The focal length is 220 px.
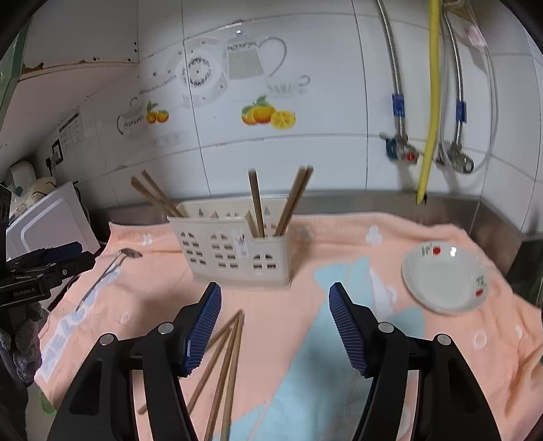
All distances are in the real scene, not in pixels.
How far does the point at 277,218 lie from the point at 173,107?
31.7 centimetres

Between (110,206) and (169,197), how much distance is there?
0.256 meters

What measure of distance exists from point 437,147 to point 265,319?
449mm

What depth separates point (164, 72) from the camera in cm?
33.1

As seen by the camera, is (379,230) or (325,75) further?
(379,230)

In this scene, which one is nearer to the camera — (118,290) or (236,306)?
(236,306)

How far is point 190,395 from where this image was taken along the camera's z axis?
194 millimetres

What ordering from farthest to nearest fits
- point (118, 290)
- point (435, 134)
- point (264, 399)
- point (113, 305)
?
1. point (118, 290)
2. point (113, 305)
3. point (435, 134)
4. point (264, 399)

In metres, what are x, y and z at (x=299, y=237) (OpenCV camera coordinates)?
(0.058, 0.035, 0.442)

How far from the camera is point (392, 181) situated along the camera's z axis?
380mm

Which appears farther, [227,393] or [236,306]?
[236,306]

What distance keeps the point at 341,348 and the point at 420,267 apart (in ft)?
0.722

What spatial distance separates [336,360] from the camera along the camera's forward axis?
0.743ft

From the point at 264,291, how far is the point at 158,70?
1.643ft

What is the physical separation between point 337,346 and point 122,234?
2.003 ft

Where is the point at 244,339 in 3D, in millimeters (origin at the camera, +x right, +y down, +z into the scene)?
(-39, 170, 273)

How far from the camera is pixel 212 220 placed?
0.981ft

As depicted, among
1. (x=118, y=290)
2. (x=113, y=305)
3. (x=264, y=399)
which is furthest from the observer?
(x=118, y=290)

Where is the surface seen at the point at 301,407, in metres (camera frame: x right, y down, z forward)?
(0.034, 0.214, 0.176)

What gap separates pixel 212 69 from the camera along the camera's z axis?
1.066ft

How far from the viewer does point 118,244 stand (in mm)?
531

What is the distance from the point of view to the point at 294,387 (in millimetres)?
203

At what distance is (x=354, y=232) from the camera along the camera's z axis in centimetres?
40.8
